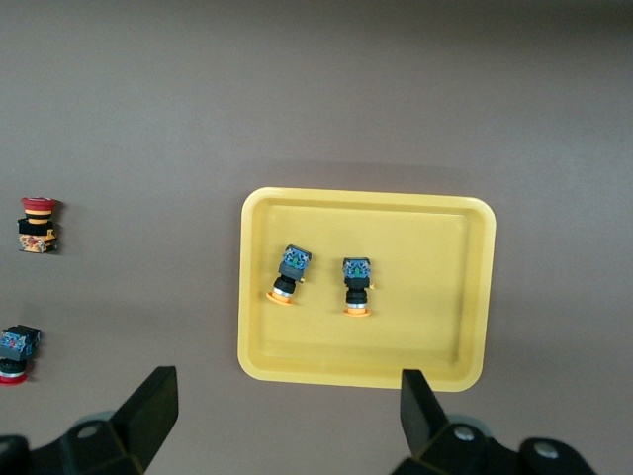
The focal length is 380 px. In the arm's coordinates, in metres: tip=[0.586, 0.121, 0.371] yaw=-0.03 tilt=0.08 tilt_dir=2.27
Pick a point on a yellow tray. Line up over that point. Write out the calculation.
Yellow tray: at (427, 242)
Where the gripper would land: (322, 265)
Error right in the image ≈ 0.145 m
Error up in the image ≈ 0.029 m
Image right, in the arm's axes = (cos(yaw), sin(yaw)) = (cos(-0.03), sin(-0.03)) = (1.000, -0.030)
Image up, in the arm's axes = (-sin(yaw), cos(yaw)) = (0.030, 1.000)
Move = error right · image right + error up · image up = 0.145 · (1.000, -0.030) + 0.029 · (0.030, 1.000) = (0.146, 0.025) m
Goal = tip + move = (0.586, 0.121) + (0.146, 0.025) = (0.732, 0.146) m
Distance to move = √(0.146² + 0.025²) = 0.148 m
Lined up to begin with (within 0.02 m)? 0.148 ≥ 0.02, so no
